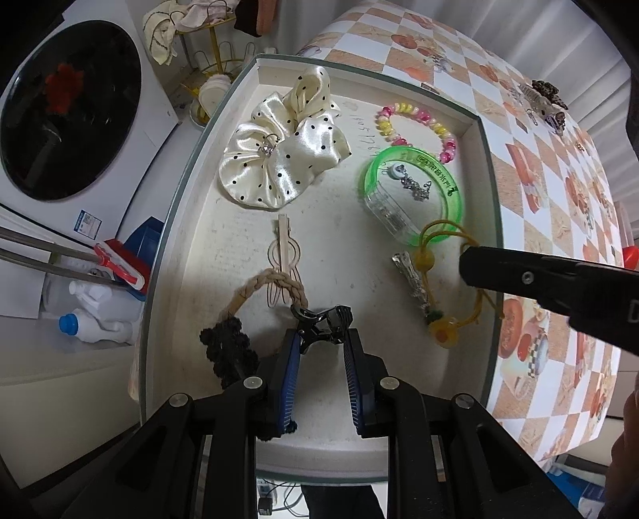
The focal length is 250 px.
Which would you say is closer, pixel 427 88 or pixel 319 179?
pixel 319 179

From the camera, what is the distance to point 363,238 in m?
0.158

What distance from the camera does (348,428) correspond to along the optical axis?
139mm

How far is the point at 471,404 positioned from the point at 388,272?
10.5cm

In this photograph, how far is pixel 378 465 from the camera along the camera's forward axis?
4.82 inches

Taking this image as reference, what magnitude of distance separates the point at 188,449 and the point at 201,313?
0.330 feet

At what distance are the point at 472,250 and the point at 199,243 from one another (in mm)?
158

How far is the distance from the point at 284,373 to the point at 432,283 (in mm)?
122

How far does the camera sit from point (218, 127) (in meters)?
0.137

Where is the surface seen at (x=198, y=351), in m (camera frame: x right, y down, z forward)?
(-0.078, 0.050, 0.136)

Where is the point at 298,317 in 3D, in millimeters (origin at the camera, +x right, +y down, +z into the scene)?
(-14, 25, 135)

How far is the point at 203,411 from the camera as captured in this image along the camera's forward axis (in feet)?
0.216

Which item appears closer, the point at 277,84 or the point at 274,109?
the point at 274,109

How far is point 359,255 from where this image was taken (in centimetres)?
15.6

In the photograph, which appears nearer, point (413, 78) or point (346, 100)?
point (346, 100)

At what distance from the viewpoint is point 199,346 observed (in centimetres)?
13.7

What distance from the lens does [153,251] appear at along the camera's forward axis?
0.686 metres

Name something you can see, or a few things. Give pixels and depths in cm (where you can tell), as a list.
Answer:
- cream dotted scrunchie (284,152): 12.9 cm
- green bangle (415,192)
- shallow white tray (486,169): 15.6 cm
- clear hair pin (284,256)
- braided tan tie (252,285)
- silver hair clip (411,280): 15.7 cm
